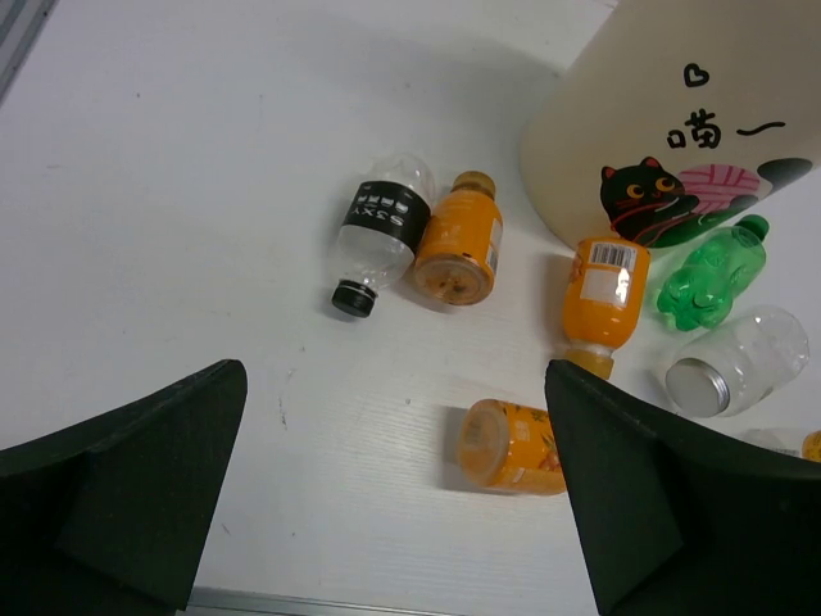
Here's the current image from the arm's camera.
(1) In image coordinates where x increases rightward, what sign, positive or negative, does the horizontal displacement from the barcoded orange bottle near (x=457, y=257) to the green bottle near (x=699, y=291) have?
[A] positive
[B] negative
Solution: [A] positive
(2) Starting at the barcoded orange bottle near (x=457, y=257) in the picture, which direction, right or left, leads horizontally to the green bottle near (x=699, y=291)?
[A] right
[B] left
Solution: [A] right
